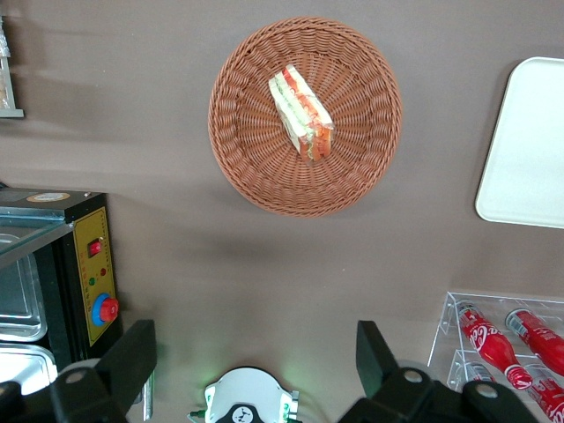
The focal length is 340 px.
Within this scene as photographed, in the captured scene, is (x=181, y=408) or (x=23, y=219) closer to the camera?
(x=23, y=219)

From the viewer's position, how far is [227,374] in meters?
0.704

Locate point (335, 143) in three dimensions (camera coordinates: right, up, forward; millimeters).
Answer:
(84, 120, 565)

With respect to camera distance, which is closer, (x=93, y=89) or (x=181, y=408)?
(x=93, y=89)

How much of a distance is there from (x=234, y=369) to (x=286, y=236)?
0.310 m

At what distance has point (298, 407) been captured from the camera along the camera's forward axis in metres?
0.749

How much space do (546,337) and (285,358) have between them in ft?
1.546

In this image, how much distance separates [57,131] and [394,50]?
0.578 meters

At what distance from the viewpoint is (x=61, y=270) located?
1.710ft

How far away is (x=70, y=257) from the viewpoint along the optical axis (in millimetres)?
525

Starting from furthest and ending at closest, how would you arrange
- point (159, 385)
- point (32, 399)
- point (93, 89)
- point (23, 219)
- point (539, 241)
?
point (159, 385)
point (539, 241)
point (93, 89)
point (23, 219)
point (32, 399)

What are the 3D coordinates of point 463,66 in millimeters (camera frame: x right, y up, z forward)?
(281, 235, 533)

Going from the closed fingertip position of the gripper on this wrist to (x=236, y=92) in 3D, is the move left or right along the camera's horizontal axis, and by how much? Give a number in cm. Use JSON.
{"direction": "left", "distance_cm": 6.3}

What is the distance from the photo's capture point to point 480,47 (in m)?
0.524

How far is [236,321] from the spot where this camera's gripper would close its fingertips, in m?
0.555

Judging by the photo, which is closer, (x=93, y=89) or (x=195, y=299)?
(x=93, y=89)

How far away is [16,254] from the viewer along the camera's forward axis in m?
0.409

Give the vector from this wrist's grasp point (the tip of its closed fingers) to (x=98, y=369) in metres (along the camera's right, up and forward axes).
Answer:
(-0.050, 0.001, -0.051)

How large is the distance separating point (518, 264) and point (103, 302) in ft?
2.491

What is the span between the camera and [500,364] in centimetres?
51.9

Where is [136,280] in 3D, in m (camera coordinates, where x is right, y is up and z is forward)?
(-0.291, -0.127, 0.669)

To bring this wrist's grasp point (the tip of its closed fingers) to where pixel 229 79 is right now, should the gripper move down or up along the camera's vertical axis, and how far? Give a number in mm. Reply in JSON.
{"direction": "up", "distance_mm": 256}

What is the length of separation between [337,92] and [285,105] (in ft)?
0.356

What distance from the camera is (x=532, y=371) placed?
1.920ft

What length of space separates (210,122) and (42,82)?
30.4cm

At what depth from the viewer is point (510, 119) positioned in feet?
1.810

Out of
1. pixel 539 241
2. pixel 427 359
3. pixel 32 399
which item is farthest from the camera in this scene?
pixel 427 359
